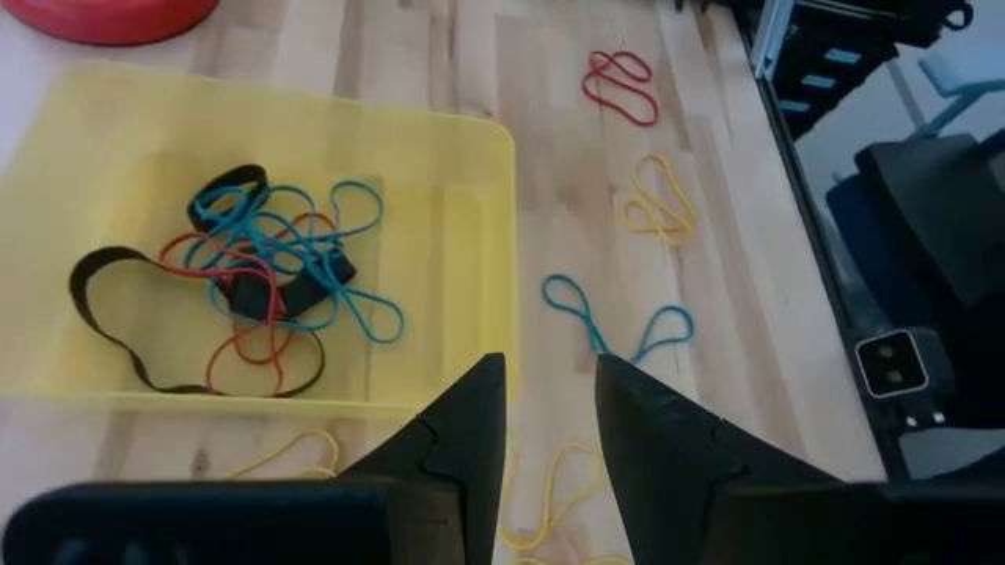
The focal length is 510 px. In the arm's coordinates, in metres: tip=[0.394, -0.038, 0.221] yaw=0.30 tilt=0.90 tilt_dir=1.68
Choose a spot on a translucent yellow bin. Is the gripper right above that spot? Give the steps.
Translucent yellow bin: pixel (142, 131)
Spot straight below the gripper: (440, 504)
Error right in the image: about -0.207 m
Error up in the image: about 0.208 m
Image right, in the arm's axes = (cos(yaw), sin(yaw)) = (cos(0.30), sin(0.30)) = (0.955, 0.296)
Image up, in the arm's axes = (-sin(yaw), cos(yaw)) = (-0.296, 0.955)
Move = error right * image right + error up * image up = -0.207 * (0.955, 0.296) + 0.208 * (-0.296, 0.955) = (-0.259, 0.137) m
New position = tip + move = (0.394, -0.038) + (-0.259, 0.137) = (0.135, 0.099) m
Length of the move = sqrt((-0.259)^2 + 0.137^2) = 0.293 m
Lined up (within 0.02 m)? 0.293 >= 0.02, so no
